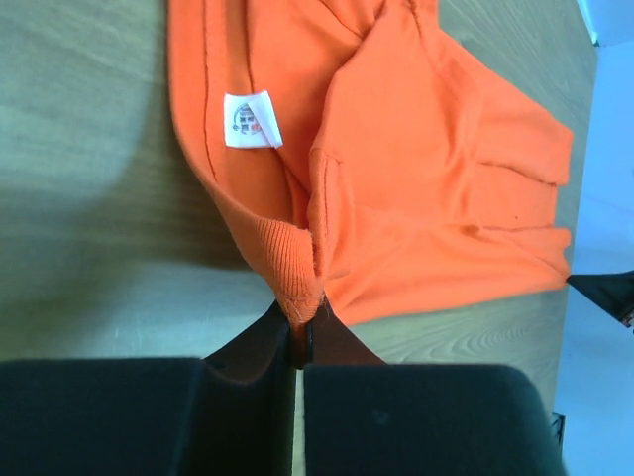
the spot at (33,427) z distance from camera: 1.2 inches
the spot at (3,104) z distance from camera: 4.9 inches
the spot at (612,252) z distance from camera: 28.4 inches
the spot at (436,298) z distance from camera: 13.2 inches
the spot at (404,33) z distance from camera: 10.2 inches
